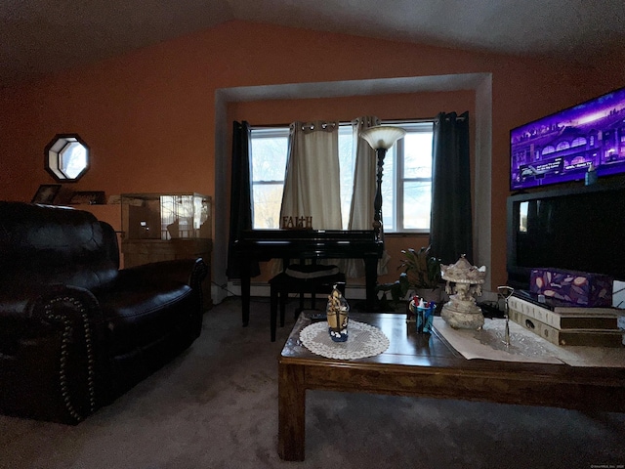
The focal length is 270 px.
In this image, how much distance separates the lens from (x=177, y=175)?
9.91 ft

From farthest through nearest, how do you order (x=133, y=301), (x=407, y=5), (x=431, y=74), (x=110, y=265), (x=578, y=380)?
1. (x=431, y=74)
2. (x=407, y=5)
3. (x=110, y=265)
4. (x=133, y=301)
5. (x=578, y=380)

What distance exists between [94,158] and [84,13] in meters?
1.43

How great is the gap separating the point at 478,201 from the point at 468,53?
1441 mm

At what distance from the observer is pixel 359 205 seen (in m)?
3.01

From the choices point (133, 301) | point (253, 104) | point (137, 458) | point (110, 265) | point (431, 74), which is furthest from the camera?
point (253, 104)

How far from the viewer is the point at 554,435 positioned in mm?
1033

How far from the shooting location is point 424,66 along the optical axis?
265 centimetres

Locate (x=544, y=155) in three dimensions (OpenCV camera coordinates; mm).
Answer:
(1824, -618, 2139)

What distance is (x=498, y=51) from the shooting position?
2.50m

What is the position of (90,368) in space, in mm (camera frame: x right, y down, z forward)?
(-873, 528, 1069)

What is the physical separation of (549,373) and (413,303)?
1.48 ft

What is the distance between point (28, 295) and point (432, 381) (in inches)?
55.8

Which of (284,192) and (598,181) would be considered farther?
(284,192)

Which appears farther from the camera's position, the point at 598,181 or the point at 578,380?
the point at 598,181

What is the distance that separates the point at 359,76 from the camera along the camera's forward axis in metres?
2.73

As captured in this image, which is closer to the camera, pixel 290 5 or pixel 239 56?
pixel 290 5

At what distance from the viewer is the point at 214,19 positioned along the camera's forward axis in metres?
2.78

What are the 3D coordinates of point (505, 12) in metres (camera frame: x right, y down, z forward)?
(1.43, -1.64, 2.01)

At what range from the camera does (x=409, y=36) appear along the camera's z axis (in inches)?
101

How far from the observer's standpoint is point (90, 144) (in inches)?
126

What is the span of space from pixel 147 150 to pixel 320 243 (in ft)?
7.77

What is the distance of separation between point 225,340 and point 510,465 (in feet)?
5.43
